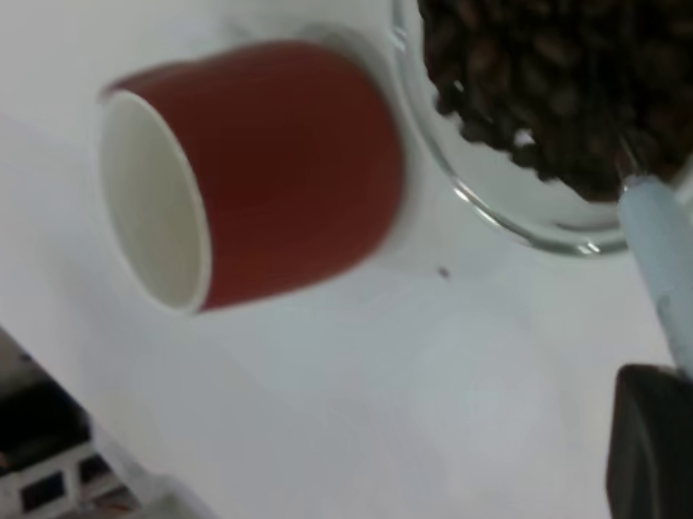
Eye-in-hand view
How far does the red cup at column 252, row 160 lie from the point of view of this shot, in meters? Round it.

around 0.29 meters

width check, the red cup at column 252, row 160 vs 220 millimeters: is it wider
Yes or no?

no

